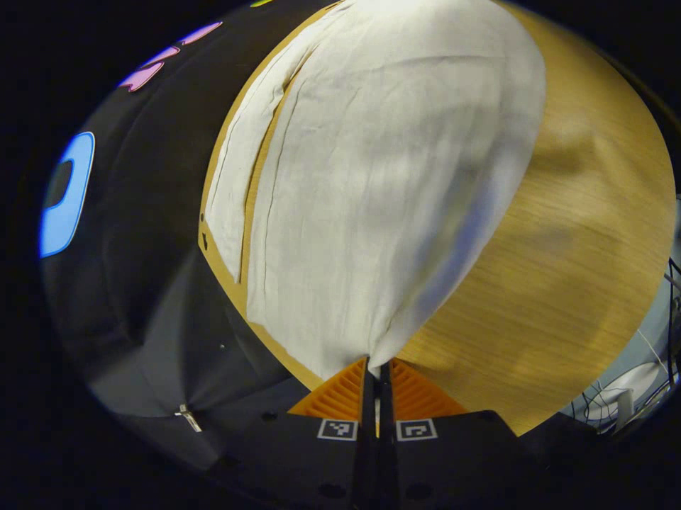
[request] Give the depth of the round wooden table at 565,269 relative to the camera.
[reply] 6 cm, roughly.
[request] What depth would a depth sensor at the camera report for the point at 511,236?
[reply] The point at 511,236 sits about 8 cm away.
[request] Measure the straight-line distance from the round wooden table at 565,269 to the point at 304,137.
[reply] About 22 cm apart.
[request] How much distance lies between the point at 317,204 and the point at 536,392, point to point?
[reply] Estimated: 20 cm.
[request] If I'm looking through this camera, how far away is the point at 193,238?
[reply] I'd say 56 cm.
